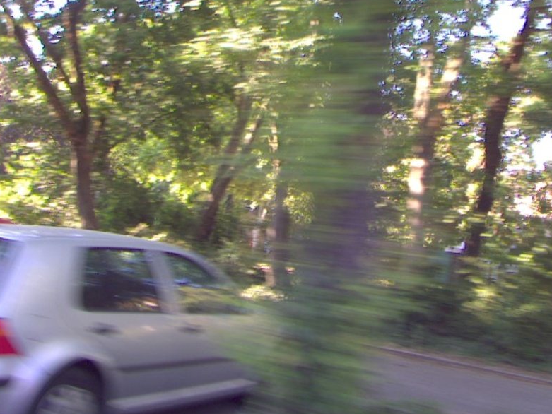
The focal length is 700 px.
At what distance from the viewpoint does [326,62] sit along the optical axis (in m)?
2.81

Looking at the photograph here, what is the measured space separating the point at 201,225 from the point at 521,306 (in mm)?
16544

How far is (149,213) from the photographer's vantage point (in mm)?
21751

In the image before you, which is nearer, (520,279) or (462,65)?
(462,65)

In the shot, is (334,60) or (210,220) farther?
(210,220)

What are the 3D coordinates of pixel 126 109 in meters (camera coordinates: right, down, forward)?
(-4.20, -2.62, 19.82)

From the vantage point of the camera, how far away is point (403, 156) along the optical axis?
2479 millimetres

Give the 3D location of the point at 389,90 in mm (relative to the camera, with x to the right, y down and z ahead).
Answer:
(447, -439, 2802)

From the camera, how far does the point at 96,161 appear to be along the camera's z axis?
1894 centimetres

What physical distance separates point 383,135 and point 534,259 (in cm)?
1001

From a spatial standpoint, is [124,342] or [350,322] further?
[124,342]

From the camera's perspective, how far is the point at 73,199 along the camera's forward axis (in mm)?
17717

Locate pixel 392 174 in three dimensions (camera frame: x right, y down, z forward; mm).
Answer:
(422, -113, 2538)

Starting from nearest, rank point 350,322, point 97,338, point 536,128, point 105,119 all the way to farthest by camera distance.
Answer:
point 350,322
point 97,338
point 536,128
point 105,119

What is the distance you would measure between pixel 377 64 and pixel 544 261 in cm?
1099

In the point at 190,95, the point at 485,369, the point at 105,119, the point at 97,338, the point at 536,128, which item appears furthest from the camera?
the point at 190,95

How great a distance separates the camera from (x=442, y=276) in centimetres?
1446

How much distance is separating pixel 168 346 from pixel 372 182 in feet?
8.97

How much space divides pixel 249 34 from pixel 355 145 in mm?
580

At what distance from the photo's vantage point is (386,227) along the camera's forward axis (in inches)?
114

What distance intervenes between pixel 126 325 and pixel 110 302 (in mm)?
195

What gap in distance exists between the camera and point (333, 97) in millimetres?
2331

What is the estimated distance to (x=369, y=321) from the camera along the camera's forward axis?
7.85ft
